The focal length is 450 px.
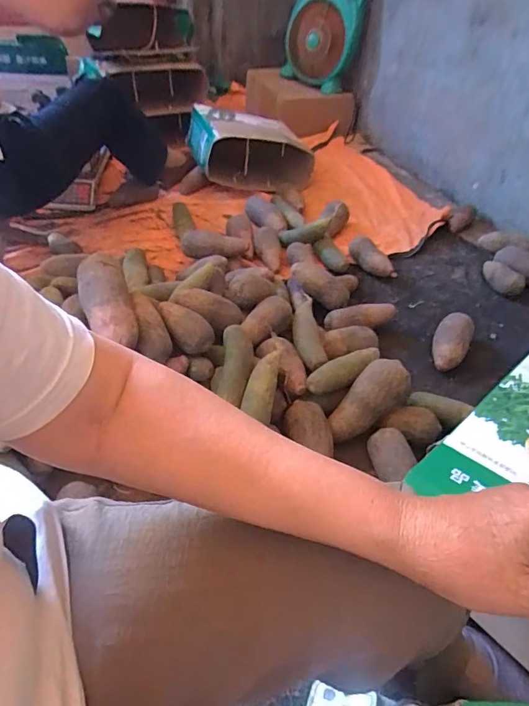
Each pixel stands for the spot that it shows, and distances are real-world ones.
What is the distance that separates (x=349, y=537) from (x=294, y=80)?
5.201ft

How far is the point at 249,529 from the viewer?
0.312 metres

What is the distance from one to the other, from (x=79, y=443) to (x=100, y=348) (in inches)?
2.48

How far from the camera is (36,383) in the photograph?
0.818 feet

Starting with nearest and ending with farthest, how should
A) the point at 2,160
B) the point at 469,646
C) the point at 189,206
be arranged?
the point at 469,646, the point at 2,160, the point at 189,206

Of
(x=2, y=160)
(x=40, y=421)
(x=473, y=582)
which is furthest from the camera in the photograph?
(x=2, y=160)

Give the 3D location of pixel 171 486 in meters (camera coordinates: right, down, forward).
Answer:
(-0.060, 0.086, 0.291)

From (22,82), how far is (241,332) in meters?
0.800

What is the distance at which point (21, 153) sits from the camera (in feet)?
2.892

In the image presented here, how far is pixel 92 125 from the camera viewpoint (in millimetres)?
1110

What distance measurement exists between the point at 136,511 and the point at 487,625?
0.500 m

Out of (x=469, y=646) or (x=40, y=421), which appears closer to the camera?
(x=40, y=421)

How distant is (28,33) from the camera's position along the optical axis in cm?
95.5

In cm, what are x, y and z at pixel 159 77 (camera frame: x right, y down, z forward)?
(-30.2, -79.3, 130.8)

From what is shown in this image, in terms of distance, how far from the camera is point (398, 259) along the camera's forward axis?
1.252 meters

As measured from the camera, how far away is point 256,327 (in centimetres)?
87.9

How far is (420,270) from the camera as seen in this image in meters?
1.236

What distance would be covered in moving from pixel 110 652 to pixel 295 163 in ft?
4.454

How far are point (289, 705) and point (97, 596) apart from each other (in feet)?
1.374

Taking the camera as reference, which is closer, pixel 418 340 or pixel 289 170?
pixel 418 340

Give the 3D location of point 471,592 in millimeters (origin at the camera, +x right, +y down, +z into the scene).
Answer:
(105, 122, 231)

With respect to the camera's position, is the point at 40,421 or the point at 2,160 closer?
the point at 40,421

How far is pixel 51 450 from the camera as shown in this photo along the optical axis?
294 mm
